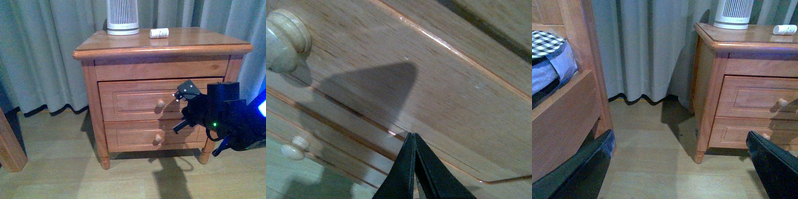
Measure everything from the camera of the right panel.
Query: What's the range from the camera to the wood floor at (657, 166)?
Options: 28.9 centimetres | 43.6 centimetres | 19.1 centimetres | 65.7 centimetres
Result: 65.7 centimetres
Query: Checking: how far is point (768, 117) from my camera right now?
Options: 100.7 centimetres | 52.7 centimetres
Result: 52.7 centimetres
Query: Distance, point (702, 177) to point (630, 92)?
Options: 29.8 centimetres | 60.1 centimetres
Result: 60.1 centimetres
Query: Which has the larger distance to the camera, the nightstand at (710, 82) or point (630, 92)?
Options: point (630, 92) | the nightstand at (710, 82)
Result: point (630, 92)
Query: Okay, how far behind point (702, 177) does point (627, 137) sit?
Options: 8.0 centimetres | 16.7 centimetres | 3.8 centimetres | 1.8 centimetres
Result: 16.7 centimetres
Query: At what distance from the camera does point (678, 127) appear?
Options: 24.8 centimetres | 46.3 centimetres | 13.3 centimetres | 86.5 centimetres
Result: 86.5 centimetres
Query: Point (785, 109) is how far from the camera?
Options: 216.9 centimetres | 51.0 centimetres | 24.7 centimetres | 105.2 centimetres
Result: 51.0 centimetres
